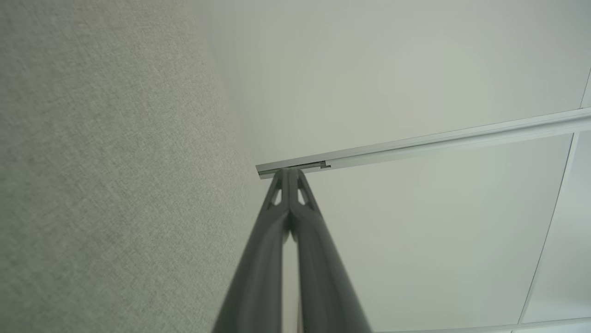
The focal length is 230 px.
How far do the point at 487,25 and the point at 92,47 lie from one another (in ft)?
2.63

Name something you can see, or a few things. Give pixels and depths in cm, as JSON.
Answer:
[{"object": "table", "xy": [92, 185], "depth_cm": 14.7}]

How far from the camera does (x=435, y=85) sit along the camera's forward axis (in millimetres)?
640

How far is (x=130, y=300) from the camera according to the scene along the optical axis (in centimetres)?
15.8

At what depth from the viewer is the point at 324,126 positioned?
2.373 ft

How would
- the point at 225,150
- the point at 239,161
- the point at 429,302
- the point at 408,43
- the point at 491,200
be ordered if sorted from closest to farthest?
the point at 225,150 → the point at 239,161 → the point at 408,43 → the point at 491,200 → the point at 429,302

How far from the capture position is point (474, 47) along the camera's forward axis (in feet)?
1.93

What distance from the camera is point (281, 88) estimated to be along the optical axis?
2.234 feet

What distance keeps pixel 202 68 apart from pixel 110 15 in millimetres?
144

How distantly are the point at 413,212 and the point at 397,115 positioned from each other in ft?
1.31

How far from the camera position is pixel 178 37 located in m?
0.28

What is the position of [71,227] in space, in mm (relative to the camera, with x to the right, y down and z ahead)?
(-135, 43, 130)

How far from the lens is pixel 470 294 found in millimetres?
1001

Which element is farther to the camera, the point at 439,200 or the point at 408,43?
the point at 439,200

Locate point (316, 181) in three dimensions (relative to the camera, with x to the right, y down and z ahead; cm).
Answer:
(7.7, 8.9, 81.9)

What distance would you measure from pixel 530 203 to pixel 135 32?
1.20 metres

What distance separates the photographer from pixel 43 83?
12.9 cm

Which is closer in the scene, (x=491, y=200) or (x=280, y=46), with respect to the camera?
(x=280, y=46)
